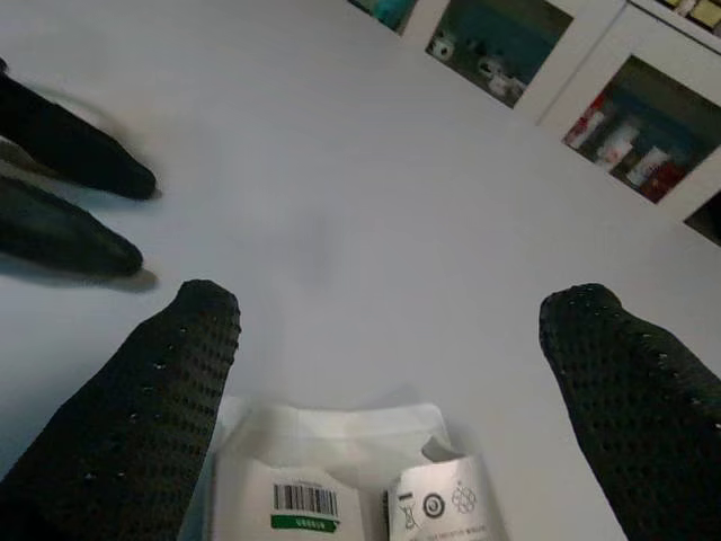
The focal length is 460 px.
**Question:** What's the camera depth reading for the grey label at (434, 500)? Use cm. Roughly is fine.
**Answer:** 15 cm

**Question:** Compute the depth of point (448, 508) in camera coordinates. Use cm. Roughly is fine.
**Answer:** 15 cm

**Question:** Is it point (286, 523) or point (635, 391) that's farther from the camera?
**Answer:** point (286, 523)

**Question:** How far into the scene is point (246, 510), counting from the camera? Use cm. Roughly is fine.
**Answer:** 13 cm

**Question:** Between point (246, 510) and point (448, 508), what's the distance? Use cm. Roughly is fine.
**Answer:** 7 cm

